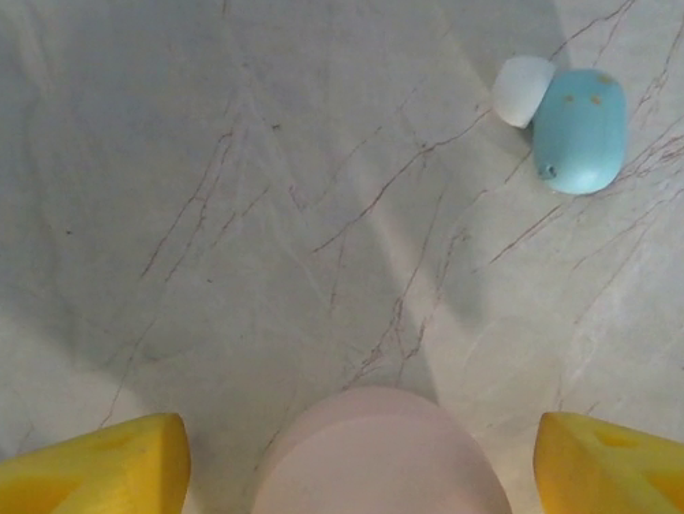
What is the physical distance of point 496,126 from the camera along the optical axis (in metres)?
0.100

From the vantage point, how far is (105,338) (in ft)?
0.328

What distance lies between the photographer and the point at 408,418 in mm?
71

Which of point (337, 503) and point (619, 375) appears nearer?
point (337, 503)

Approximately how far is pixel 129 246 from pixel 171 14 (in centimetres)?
4.4

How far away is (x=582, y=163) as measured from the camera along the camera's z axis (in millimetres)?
87

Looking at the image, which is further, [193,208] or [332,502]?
[193,208]

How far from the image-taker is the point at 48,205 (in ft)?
0.326

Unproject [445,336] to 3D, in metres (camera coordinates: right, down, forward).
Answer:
(0.020, 0.015, 0.101)

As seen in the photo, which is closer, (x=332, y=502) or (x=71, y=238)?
(x=332, y=502)

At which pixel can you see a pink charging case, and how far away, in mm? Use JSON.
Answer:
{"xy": [378, 476], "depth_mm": 70}

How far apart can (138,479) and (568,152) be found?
0.082 meters

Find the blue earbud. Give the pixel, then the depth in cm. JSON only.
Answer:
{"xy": [576, 127], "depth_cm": 8.7}

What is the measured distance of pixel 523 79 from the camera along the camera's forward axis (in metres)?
0.091

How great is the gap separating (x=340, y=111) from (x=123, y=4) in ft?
0.147

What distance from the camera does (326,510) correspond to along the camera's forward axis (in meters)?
0.070

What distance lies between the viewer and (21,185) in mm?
99

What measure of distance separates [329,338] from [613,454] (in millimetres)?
50

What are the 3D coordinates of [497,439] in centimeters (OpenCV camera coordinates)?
(2.9, 3.4, 10.1)
